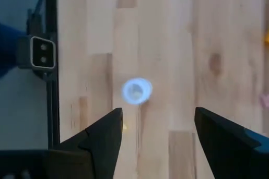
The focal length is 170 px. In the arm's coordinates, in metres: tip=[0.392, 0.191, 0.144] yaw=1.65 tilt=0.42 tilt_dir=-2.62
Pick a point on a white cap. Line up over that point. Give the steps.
White cap: pixel (136, 90)
Spot straight below the gripper: (171, 99)
Gap right in the image ≈ -0.052 m
Gap up in the image ≈ 0.013 m
Image right, in the arm's axes = (cos(yaw), sin(yaw)) = (cos(1.65), sin(1.65)) = (-0.079, 0.997)
Image up, in the arm's axes = (-sin(yaw), cos(yaw)) = (-0.997, -0.079)
Move = gap right × image right + gap up × image up = -0.052 × (-0.079, 0.997) + 0.013 × (-0.997, -0.079) = (-0.009, -0.053) m
Goal = tip + move = (0.392, 0.191) + (-0.009, -0.053) = (0.383, 0.138) m
Length of the move = √((-0.009)² + (-0.053)²) = 0.054 m
Lined up before moving (within 0.02 m)? 0.054 ≥ 0.02, so no
